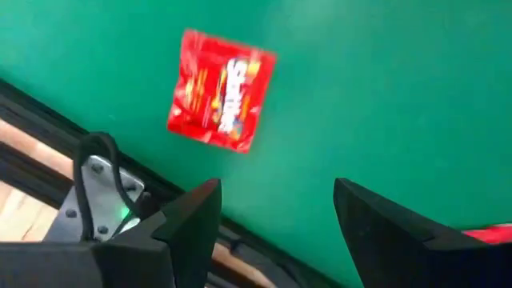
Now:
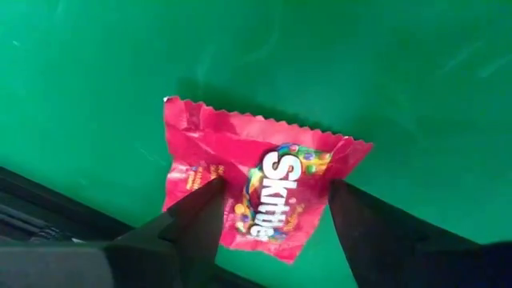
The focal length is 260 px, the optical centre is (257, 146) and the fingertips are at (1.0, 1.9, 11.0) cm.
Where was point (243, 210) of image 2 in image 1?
[216, 104]
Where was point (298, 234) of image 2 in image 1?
[249, 123]
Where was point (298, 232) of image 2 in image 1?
[249, 121]
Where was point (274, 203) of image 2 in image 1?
[233, 93]
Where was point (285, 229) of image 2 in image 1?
[241, 117]
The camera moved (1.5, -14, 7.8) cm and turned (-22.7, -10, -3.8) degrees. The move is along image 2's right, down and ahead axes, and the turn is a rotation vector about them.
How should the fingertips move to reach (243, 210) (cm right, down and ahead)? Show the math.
In image 1: (216, 104)
Lens distortion: small
Without the rotation = (216, 104) rotated by (22.7, 10, 3.8) degrees = (267, -16)
Shift in y = -16 - 210 = -226 px
Pixels from centre = -16 - 146 = -162 px
Depth = (focal length * move down - pixels from centre * move ahead) / shift = (260 * (-14) - (-162) * 7.8) / (-226) = (-3640 - (-1263.6)) / (-226) = -2376.4 / (-226) = 10.5 cm
Right of the camera = (x - centre x) * depth / focal length = (243 - 257) * 10.5 / 260 = -0.6 cm
Down from the camera = (y - centre y) * depth / focal length = (210 - 146) * 10.5 / 260 = 2.6 cm
From the fingertips = (right, down, depth) - fingertips = (-0.6, 2.6, 10.5) - (1.0, 1.9, 11.0) = (-1.6, 0.7, -0.5) cm
If I closed now, would that point be between the fingertips? yes
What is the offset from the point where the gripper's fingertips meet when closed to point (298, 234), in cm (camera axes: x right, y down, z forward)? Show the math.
In image 1: (249, 123)
Lens distortion: small
Without the rotation = (249, 123) rotated by (22.7, 10, 3.8) degrees = (303, 9)
Shift in y = 9 - 234 = -225 px
Pixels from centre = 9 - 146 = -137 px
Depth = (focal length * move down - pixels from centre * move ahead) / shift = (260 * (-14) - (-137) * 7.8) / (-225) = (-3640 - (-1068.6)) / (-225) = -2571.4 / (-225) = 11.4 cm
Right of the camera = (x - centre x) * depth / focal length = (298 - 257) * 11.4 / 260 = 1.8 cm
Down from the camera = (y - centre y) * depth / focal length = (234 - 146) * 11.4 / 260 = 3.9 cm
From the fingertips = (right, down, depth) - fingertips = (1.8, 3.9, 11.4) - (1.0, 1.9, 11.0) = (0.8, 2.0, 0.4) cm
If I closed now, would that point be between the fingertips? no
